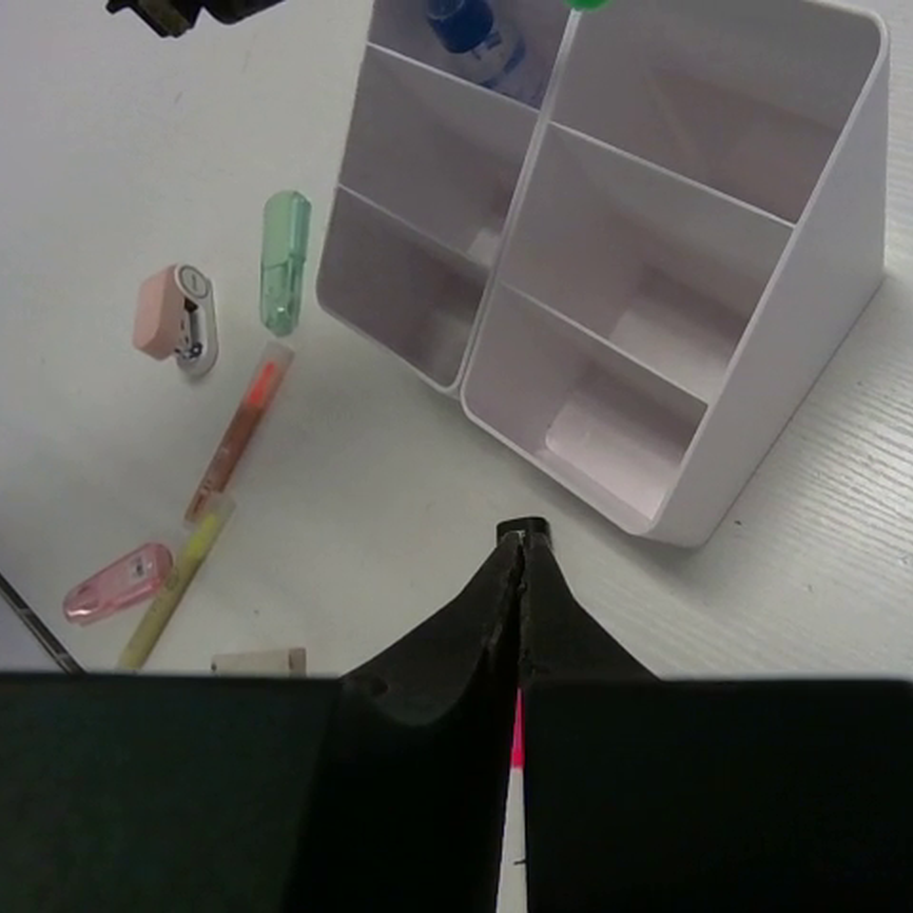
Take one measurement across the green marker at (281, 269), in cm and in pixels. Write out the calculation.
True size ~ 8.6 cm
Opposite edges: (275, 333), (289, 191)
Size in the image = sqrt((289 - 275)**2 + (333 - 191)**2) = 143 px
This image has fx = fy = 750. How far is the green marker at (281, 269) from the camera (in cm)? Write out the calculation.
Depth = focal length * true size / size in the image = 750 * 8.6 / 143 = 45.1 cm
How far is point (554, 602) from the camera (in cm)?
10.9
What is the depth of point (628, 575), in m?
0.319
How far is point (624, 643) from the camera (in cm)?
31.4
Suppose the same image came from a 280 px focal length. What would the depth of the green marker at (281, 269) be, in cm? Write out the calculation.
Depth = focal length * true size / size in the image = 280 * 8.6 / 143 = 16.8 cm
